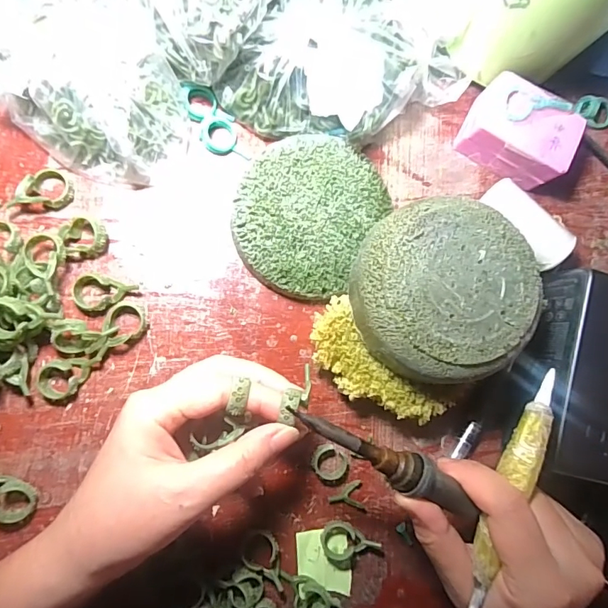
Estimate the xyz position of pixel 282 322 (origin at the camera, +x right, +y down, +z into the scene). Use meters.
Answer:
(-0.015, 0.013, 0.298)

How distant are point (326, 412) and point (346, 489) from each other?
2.08 inches

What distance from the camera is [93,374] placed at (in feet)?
0.906

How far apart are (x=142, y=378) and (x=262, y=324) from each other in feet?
0.275

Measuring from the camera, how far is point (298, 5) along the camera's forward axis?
0.270 m

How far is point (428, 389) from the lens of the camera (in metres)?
0.272

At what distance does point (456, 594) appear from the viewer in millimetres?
241

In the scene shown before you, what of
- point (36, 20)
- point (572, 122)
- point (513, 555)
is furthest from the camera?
point (572, 122)

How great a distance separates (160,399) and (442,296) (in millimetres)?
157

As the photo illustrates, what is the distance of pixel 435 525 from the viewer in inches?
9.19

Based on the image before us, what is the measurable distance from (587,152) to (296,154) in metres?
0.226

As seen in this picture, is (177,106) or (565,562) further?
(177,106)

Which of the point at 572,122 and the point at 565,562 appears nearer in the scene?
the point at 565,562

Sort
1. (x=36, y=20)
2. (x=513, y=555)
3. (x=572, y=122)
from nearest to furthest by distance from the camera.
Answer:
(x=513, y=555) → (x=36, y=20) → (x=572, y=122)

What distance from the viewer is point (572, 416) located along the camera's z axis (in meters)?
0.264

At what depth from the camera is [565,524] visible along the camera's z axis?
0.237 m

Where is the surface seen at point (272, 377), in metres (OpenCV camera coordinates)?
(-0.018, 0.043, 0.258)

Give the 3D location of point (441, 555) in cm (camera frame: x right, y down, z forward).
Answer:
(7.4, 13.5, 23.5)

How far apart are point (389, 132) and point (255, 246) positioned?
133 mm

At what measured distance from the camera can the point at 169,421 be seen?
0.220 meters

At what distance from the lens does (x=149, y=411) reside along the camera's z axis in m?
0.219

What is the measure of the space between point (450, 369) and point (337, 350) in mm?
67

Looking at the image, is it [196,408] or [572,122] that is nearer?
[196,408]
